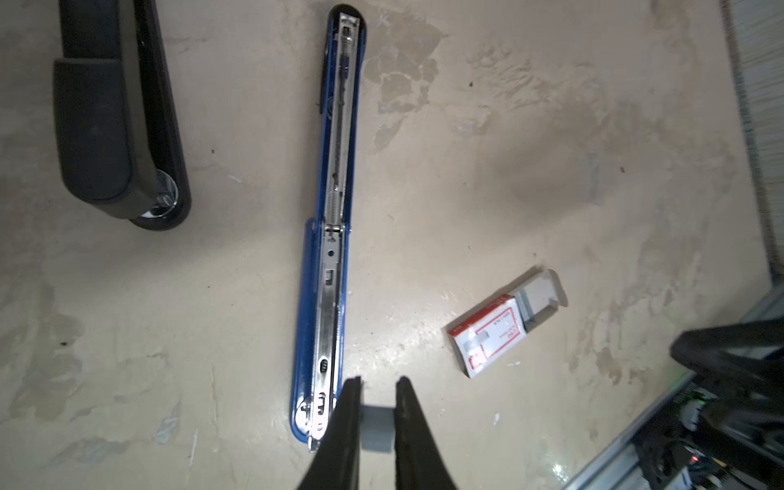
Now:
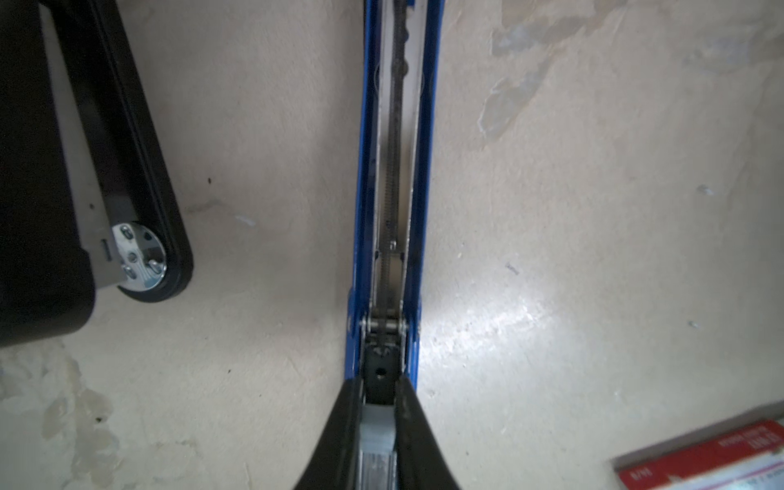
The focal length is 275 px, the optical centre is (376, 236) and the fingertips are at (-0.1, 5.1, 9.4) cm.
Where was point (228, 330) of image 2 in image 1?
[211, 255]
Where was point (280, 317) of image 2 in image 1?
[254, 244]
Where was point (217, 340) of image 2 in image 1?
[201, 263]
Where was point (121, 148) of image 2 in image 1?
[154, 121]
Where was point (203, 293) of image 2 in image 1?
[195, 227]
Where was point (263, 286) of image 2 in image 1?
[243, 223]
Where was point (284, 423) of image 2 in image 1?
[249, 326]
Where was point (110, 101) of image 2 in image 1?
[152, 92]
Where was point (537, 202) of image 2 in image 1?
[400, 183]
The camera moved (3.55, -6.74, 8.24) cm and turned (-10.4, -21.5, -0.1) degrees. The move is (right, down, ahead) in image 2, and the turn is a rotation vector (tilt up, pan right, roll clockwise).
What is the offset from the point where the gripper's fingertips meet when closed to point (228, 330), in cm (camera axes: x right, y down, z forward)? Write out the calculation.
Same point in image 1: (211, 255)
Lens distortion: small
Without the rotation = (211, 255) rotated by (10.4, 21.5, 0.1) degrees = (330, 205)
Shift in y = 205 - 330 = -125 px
Pixels from centre = 205 - 236 = -31 px
Depth = (focal length * move down - pixels from centre * move ahead) / shift = (275 * (-6.74) - (-31) * 8.24) / (-125) = (-1853.5 - (-255.44)) / (-125) = -1598.06 / (-125) = 12.8 cm
Right of the camera: about -6.9 cm
Down from the camera: about 4.1 cm
Offset = (right, down, depth) - fingertips = (-6.9, 4.1, 12.8) - (-0.1, 5.1, 9.4) = (-6.8, -1.0, 3.4) cm
Would closing now pinch that exact spot? no
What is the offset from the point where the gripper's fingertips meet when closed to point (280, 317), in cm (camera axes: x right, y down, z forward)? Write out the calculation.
Same point in image 1: (254, 244)
Lens distortion: small
Without the rotation = (254, 244) rotated by (10.4, 21.5, 0.1) degrees = (364, 195)
Shift in y = 195 - 317 = -122 px
Pixels from centre = 195 - 236 = -41 px
Depth = (focal length * move down - pixels from centre * move ahead) / shift = (275 * (-6.74) - (-41) * 8.24) / (-122) = (-1853.5 - (-337.84)) / (-122) = -1515.66 / (-122) = 12.4 cm
Right of the camera: about -4.3 cm
Down from the camera: about 3.4 cm
Offset = (right, down, depth) - fingertips = (-4.3, 3.4, 12.4) - (-0.1, 5.1, 9.4) = (-4.2, -1.7, 3.0) cm
Would closing now pinch that exact spot? no
